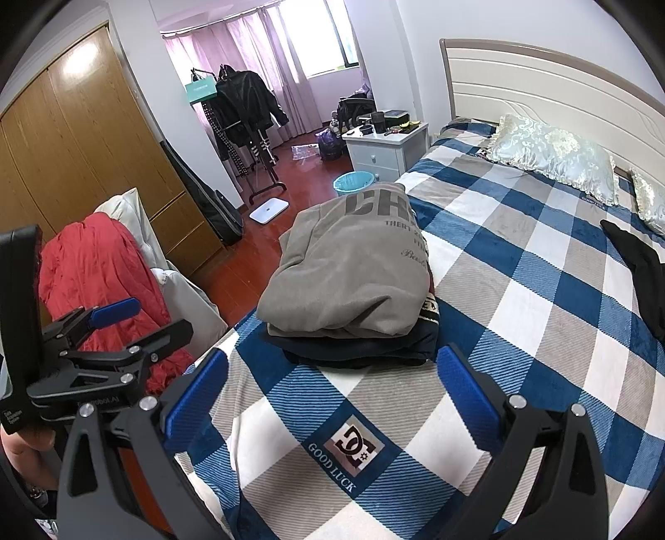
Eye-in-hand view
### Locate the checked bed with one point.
column 519, row 299

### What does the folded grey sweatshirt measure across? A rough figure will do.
10 inches

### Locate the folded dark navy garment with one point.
column 366, row 349

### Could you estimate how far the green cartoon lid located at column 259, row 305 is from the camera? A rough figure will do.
The camera can't see the green cartoon lid from here.

